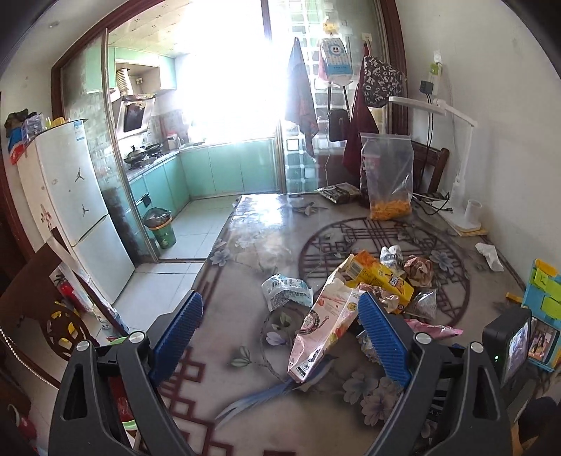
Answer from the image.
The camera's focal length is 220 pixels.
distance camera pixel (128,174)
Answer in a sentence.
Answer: Pixel (128,174) appears at a camera distance of 1767 millimeters.
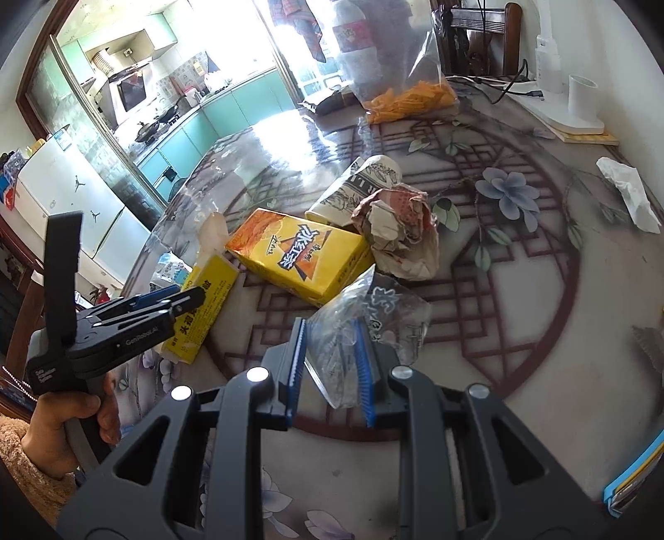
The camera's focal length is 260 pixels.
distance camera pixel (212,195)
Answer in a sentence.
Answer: Pixel (212,195) appears at a camera distance of 415 millimeters.
